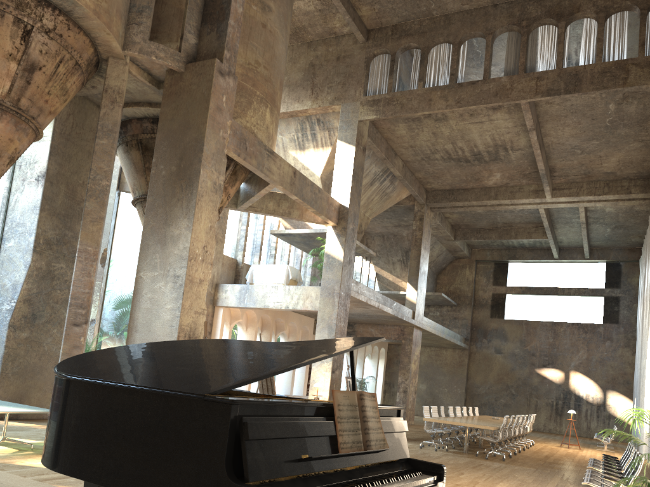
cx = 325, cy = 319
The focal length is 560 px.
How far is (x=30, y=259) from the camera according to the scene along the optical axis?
10314mm

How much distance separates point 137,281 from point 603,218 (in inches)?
817

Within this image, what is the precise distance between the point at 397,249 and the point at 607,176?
35.3ft

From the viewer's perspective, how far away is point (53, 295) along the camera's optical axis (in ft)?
35.7

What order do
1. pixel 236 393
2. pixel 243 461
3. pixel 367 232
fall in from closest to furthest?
pixel 243 461 → pixel 236 393 → pixel 367 232

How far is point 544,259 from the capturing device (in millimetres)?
28838

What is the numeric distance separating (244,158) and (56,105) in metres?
3.69

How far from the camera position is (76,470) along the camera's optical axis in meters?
1.97

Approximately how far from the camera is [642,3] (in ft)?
42.4

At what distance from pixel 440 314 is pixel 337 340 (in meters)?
28.8

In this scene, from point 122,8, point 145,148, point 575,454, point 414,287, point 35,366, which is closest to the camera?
point 122,8

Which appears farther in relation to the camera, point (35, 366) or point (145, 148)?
point (145, 148)

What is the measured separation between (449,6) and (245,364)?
15650 mm

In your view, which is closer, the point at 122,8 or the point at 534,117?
the point at 122,8

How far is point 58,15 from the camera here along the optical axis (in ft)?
26.9

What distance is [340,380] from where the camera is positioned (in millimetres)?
15625

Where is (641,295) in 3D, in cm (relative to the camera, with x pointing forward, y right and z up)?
(2365, 1341, 98)

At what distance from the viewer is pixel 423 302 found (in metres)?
22.7

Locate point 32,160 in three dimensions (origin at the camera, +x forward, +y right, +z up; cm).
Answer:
(1072, -562, 305)

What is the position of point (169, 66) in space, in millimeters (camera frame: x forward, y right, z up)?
(9446, -2628, 4271)

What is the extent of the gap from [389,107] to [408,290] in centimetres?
835

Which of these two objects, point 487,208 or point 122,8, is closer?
point 122,8

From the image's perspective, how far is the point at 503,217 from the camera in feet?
81.1
